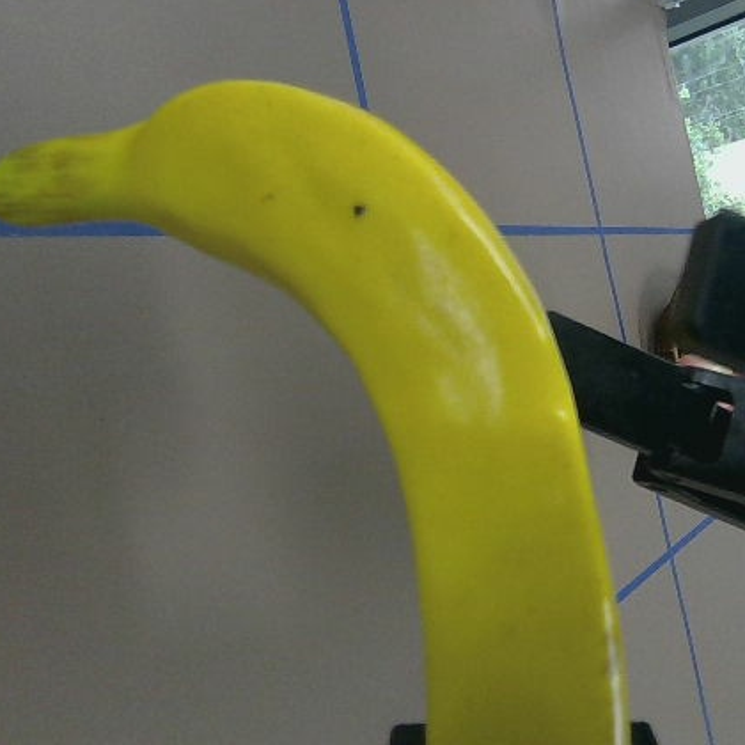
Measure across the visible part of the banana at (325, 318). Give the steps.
Real span ~ 12.3 cm
Edge pixels: (157, 113), (625, 683)
Span in the image = sqrt((625 - 157)**2 + (683 - 113)**2) = 738 px
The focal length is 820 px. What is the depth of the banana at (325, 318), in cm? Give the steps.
Depth = focal length * real span / span in the image = 820 * 12.3 / 738 = 13.7 cm
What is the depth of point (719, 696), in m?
1.023
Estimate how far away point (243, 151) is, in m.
0.135
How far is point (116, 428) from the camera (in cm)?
45.5
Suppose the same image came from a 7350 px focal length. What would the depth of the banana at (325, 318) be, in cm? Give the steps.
Depth = focal length * real span / span in the image = 7350 * 12.3 / 738 = 122.5 cm
